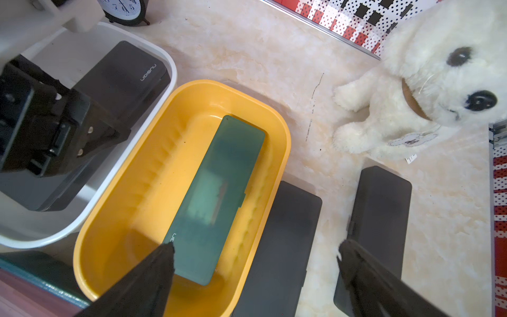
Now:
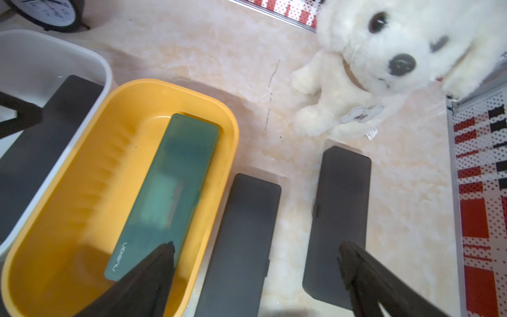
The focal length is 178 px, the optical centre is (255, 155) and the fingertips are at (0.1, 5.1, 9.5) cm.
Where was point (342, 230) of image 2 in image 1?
[379, 252]
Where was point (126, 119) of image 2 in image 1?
[181, 115]
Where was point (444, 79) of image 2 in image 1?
out of view
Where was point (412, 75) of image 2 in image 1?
[489, 112]
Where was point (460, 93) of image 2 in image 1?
out of view
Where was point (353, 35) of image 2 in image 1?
[428, 64]
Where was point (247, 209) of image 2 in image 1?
[286, 217]
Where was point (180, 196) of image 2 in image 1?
[225, 195]
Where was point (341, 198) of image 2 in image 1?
[380, 219]
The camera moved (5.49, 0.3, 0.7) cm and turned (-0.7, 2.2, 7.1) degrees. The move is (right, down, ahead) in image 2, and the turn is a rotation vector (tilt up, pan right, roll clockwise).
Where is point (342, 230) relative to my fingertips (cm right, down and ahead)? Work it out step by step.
Match in image 1: (379, 252)
Lens distortion: small
Without the rotation = (379, 252) rotated by (0.7, -2.2, -7.1) degrees = (379, 232)
Disparity in x = 379 - 342 = 37 px
Pixels from centre = 379 - 255 = 124 px
Depth = (focal length * move right - pixels from centre * move ahead) / disparity = (178 * 5.49 - 124 * 0.7) / 37 = (977.22 - 86.8) / 37 = 890.42 / 37 = 24.1 cm
Right of the camera: about 11.9 cm
Down from the camera: about 9.5 cm
From the fingertips = (right, down, depth) - fingertips = (11.9, 9.5, 24.1) - (0.1, 5.1, 9.5) = (11.8, 4.4, 14.6) cm
Between the fingers? no
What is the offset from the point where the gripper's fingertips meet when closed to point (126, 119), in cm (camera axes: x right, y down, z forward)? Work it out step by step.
Match in image 1: (181, 115)
Lens distortion: small
Without the rotation = (181, 115) rotated by (0.7, -2.2, -7.1) degrees = (168, 122)
Disparity in x = 168 - 126 = 42 px
Pixels from centre = 168 - 255 = -87 px
Depth = (focal length * move right - pixels from centre * move ahead) / disparity = (178 * 5.49 - (-87) * 0.7) / 42 = (977.22 - (-60.9)) / 42 = 1038.12 / 42 = 24.7 cm
Right of the camera: about -17.9 cm
Down from the camera: about -4.7 cm
From the fingertips = (right, down, depth) - fingertips = (-17.9, -4.7, 24.7) - (0.1, 5.1, 9.5) = (-18.0, -9.8, 15.2) cm
Between the fingers? no
